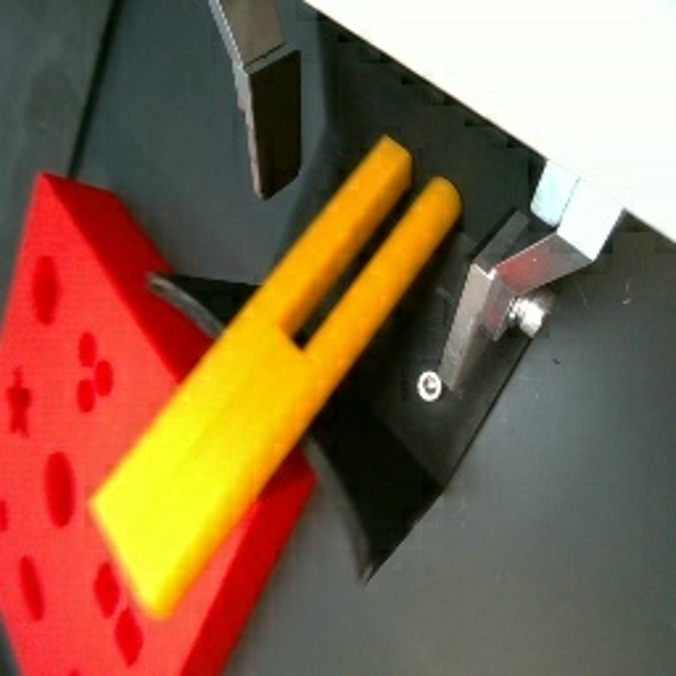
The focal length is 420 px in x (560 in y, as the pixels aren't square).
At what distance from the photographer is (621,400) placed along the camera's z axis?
146 mm

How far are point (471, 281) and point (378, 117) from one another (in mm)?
87

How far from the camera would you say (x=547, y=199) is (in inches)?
3.85

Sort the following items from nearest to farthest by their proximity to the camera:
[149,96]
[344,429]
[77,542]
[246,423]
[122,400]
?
1. [246,423]
2. [344,429]
3. [122,400]
4. [77,542]
5. [149,96]

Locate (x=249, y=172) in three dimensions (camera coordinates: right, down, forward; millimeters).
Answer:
(-46, -72, 237)

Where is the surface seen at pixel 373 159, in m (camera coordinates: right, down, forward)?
(0.018, -0.055, 0.167)

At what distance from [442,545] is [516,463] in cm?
4.3

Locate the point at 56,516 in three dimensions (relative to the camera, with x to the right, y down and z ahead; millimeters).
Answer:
(-177, 85, 265)

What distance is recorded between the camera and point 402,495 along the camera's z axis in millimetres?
152

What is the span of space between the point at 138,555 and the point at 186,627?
8.6cm

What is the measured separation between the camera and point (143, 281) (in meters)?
0.244

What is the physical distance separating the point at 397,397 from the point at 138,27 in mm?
270

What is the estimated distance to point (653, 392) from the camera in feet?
0.465

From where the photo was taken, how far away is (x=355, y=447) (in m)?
0.158

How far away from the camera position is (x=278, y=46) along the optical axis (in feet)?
0.473

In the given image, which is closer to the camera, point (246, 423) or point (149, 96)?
point (246, 423)

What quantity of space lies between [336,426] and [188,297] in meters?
0.072

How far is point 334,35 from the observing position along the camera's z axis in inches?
6.53

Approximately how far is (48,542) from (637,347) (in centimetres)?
32.9

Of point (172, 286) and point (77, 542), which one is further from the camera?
point (77, 542)

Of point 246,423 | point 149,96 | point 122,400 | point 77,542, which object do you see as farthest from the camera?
point 149,96

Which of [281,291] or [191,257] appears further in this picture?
[191,257]

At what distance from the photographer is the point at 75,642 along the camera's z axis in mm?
250
